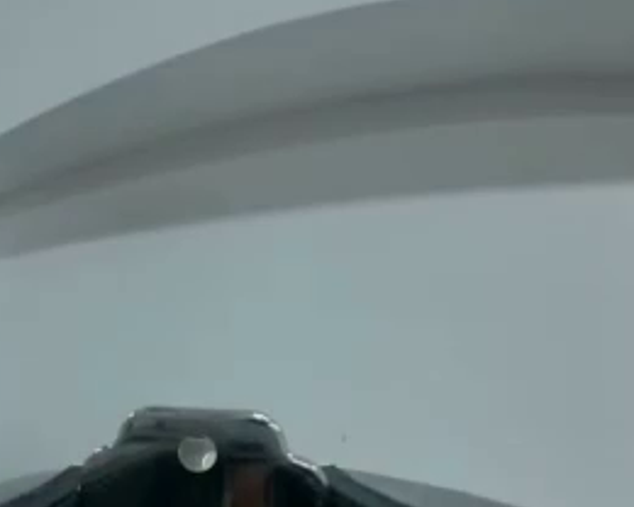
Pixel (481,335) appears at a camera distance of 0.443m.
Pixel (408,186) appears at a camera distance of 0.500m.
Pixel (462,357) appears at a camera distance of 0.439m.
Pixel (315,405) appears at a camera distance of 0.442m.
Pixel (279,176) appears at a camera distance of 0.526m.
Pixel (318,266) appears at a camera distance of 0.487m.
